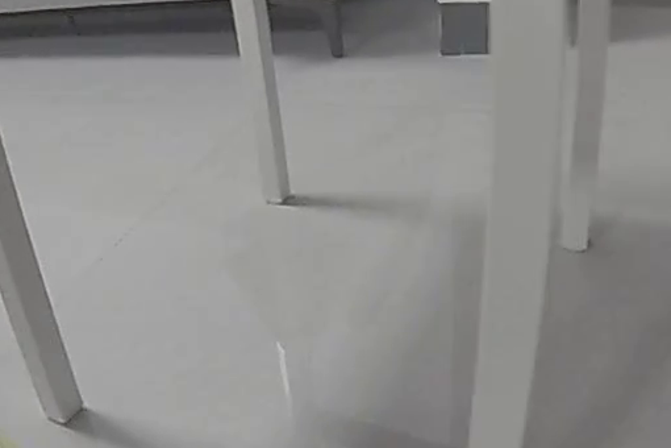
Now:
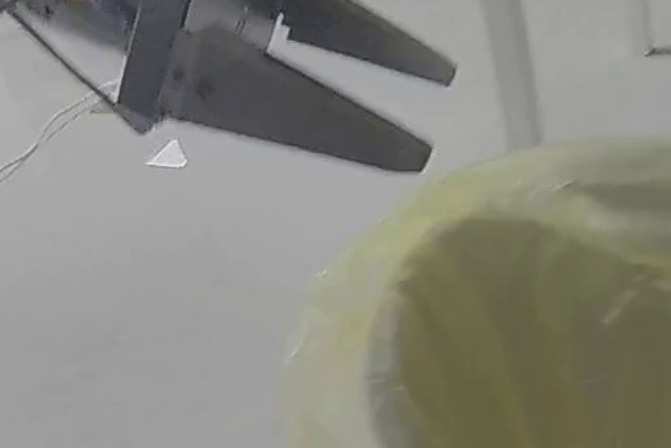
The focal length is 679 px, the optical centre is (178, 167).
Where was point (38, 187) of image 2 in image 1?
out of view
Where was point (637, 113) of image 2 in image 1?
[235, 269]
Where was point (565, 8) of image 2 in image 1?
[229, 141]
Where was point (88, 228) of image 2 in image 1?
out of view
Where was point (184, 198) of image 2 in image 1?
out of view
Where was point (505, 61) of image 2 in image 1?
out of view
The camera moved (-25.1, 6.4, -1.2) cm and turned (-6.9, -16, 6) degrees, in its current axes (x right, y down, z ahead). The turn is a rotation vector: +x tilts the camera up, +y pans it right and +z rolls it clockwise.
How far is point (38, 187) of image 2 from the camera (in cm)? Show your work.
In image 1: out of view, so can't triangulate
Estimated depth ≈ 111.6 cm
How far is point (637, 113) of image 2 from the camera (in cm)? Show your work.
In image 1: (235, 269)
Lens distortion: too large to triangulate
Estimated depth ≈ 65.2 cm
